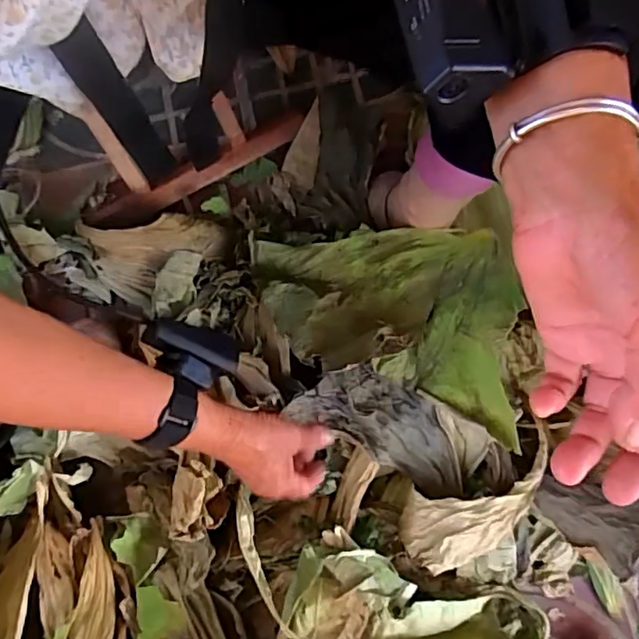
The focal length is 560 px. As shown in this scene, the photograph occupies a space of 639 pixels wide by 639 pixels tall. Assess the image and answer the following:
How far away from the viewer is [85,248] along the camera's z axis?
0.669 m

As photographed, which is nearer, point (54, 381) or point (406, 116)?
point (54, 381)

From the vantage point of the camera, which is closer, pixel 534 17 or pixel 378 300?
pixel 534 17

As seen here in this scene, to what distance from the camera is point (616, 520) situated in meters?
0.515

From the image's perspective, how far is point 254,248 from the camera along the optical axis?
0.642 metres

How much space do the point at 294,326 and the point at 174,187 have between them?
268mm

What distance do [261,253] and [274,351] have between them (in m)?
0.115

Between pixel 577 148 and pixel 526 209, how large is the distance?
30 millimetres

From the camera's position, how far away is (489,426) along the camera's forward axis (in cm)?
49.8

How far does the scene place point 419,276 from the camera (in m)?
0.591

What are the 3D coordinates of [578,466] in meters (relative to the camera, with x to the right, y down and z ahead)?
(0.112, 0.064, 0.241)

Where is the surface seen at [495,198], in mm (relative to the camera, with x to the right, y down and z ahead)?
(213, -147, 673)

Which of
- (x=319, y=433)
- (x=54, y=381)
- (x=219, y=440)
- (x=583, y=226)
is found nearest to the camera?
(x=583, y=226)

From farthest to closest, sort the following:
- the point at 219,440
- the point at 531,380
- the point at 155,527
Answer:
the point at 531,380
the point at 155,527
the point at 219,440

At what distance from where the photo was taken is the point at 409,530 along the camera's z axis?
55.7 centimetres

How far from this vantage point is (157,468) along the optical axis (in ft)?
1.963

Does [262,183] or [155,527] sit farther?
[262,183]

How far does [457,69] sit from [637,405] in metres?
0.142

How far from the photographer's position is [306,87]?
77.0 cm

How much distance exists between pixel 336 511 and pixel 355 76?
22.02 inches

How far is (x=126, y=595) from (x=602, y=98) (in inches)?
21.04

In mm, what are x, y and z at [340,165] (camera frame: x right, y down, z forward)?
(27, -197, 712)

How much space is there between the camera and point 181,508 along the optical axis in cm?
52.4
